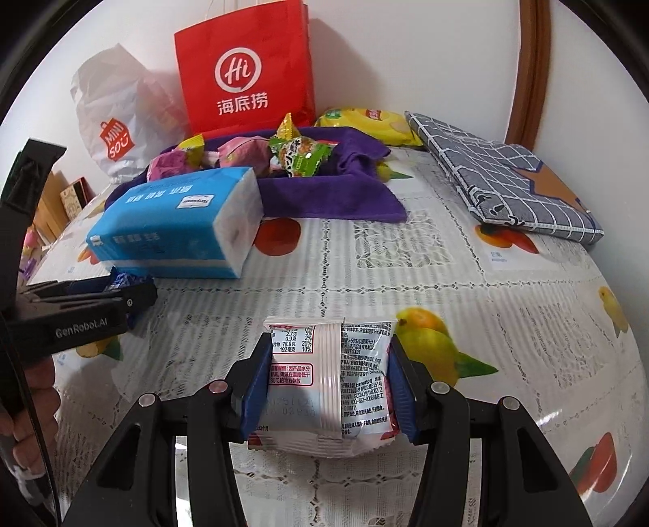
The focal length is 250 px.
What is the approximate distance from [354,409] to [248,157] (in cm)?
25.6

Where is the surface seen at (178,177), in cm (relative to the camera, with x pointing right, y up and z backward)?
(-13.5, 8.9, -18.1)

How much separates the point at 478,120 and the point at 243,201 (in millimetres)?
537

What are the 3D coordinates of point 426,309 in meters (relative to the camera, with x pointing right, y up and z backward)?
(0.063, -0.021, -0.154)

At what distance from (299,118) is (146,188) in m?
0.27

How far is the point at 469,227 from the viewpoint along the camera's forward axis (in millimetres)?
210

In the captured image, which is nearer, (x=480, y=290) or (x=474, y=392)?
(x=474, y=392)

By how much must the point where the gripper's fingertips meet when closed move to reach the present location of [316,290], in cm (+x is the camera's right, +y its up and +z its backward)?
(-1.0, 2.7, -3.9)

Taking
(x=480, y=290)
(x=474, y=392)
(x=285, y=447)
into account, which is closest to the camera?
(x=285, y=447)

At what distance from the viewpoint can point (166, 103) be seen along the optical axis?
12.60 inches

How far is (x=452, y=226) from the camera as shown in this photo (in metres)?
0.21

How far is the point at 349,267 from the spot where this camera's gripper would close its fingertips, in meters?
0.07

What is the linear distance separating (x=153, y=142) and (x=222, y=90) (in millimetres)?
167

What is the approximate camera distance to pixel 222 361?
0.430 ft

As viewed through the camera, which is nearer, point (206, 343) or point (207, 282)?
point (206, 343)

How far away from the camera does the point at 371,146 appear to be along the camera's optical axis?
30.6 cm

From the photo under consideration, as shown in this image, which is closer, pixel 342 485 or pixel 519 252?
pixel 342 485

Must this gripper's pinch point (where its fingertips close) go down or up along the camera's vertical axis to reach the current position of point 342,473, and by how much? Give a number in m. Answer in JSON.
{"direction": "down", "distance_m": 0.052}

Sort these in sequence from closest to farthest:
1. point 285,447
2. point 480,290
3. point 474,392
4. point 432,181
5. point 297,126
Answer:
point 285,447
point 474,392
point 480,290
point 432,181
point 297,126

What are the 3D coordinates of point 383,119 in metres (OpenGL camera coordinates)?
(0.094, 0.275, -0.370)

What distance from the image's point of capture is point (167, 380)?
0.385 ft

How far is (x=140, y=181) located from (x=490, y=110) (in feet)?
2.23

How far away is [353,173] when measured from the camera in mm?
211

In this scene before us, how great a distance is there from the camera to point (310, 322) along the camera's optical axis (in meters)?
0.11

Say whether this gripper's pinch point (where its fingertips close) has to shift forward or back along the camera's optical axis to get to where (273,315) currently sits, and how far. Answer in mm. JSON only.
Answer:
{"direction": "forward", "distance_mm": 26}

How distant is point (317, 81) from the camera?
0.38 metres

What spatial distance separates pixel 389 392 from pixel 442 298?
0.300 ft
